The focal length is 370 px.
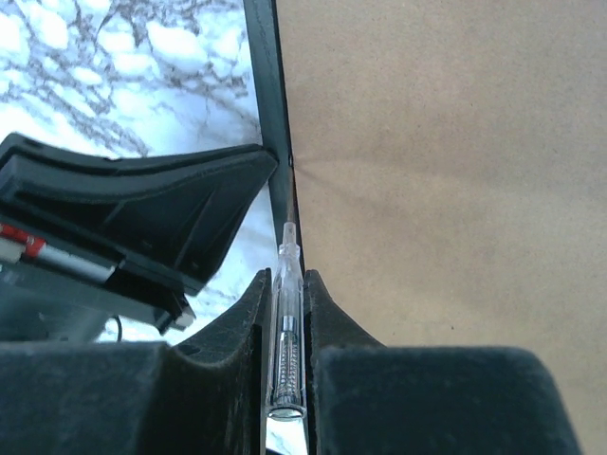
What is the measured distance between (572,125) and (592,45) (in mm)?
32

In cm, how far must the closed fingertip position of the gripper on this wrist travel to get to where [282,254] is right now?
1.7

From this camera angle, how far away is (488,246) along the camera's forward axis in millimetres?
204

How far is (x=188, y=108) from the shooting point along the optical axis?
23.0 cm

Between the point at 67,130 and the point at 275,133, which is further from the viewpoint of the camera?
the point at 67,130

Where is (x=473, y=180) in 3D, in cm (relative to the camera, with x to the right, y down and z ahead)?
(8.6, -2.5, 18.9)

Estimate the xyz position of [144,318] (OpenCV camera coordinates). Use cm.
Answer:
(-7.5, 4.1, 17.2)

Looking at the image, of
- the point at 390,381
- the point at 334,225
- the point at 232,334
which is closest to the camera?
the point at 390,381

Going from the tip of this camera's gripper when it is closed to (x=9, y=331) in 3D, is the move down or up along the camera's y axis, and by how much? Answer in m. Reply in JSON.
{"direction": "down", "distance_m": 0.023}

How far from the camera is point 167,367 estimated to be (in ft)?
0.128

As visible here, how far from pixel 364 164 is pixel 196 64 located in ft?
0.373

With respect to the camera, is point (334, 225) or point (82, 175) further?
point (334, 225)

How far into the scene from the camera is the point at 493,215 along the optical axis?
0.640 feet

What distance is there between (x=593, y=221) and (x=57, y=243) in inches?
9.58

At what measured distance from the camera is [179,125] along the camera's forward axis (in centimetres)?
23.8

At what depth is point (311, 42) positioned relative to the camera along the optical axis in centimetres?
18.1

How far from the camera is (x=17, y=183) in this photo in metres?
0.132

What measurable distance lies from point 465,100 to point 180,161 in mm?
142

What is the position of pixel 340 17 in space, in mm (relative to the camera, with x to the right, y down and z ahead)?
(16, -99, 172)

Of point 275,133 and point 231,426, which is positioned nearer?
point 231,426

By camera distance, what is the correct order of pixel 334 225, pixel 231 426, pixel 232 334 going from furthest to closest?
pixel 334 225 > pixel 232 334 > pixel 231 426

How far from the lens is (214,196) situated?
0.635 feet

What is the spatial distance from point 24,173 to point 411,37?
6.65 inches

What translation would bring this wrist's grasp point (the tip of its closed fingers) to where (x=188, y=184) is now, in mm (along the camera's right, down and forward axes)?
(-52, -42, 32)

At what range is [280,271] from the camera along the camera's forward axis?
0.485 ft

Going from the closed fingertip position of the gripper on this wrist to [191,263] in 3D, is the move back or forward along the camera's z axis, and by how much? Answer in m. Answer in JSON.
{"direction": "forward", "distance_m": 0.045}

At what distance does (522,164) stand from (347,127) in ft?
0.287
